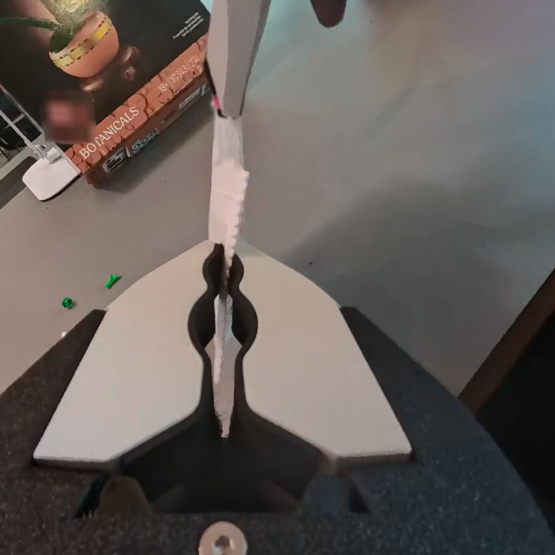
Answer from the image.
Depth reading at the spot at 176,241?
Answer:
10.7 inches
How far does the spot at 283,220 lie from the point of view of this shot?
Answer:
9.4 inches
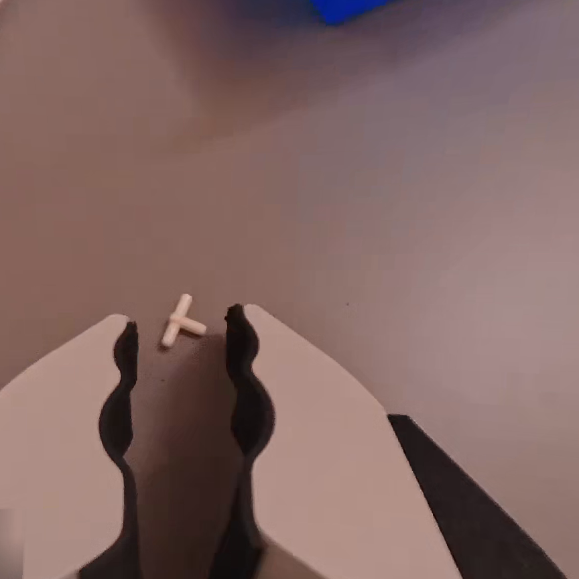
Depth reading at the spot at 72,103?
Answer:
6.8 inches
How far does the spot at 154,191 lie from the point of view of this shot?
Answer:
6.5 inches
